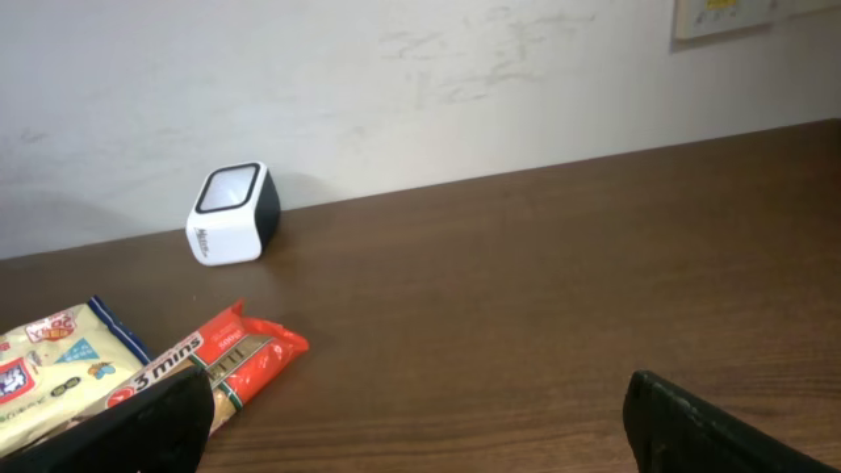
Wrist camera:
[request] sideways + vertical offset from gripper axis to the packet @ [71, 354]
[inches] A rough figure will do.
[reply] left by 12, down by 7
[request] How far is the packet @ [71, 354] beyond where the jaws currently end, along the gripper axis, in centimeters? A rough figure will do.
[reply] 22
